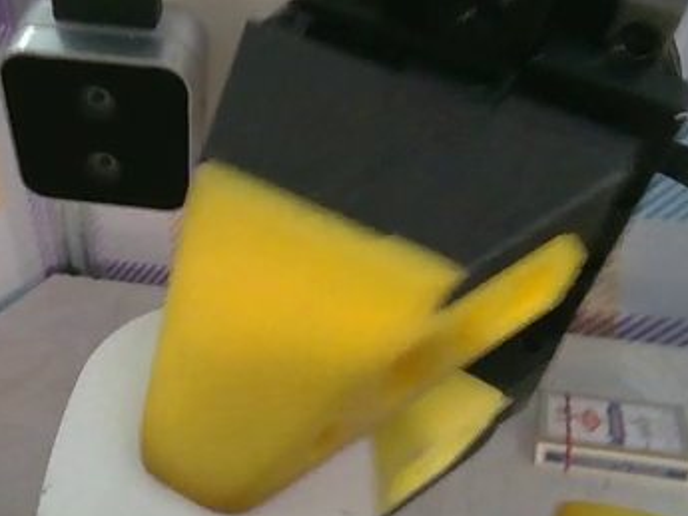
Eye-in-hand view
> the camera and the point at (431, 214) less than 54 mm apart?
No
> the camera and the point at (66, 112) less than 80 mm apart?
No
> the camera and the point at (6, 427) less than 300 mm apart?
No
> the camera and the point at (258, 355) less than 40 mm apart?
No
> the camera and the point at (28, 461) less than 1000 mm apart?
Yes
